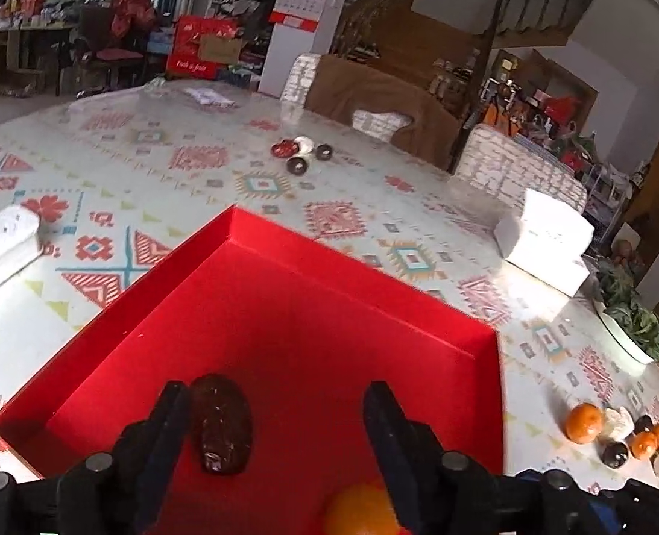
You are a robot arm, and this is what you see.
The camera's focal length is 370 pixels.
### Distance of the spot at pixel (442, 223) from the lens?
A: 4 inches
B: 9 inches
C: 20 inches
C

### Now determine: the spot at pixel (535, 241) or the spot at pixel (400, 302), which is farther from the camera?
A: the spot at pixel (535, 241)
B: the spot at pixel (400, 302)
A

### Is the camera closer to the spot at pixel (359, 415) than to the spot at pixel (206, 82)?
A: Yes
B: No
A

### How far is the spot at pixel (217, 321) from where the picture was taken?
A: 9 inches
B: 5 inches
A

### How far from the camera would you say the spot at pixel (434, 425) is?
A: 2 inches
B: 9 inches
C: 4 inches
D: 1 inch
B

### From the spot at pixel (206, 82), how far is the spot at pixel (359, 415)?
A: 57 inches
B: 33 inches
B

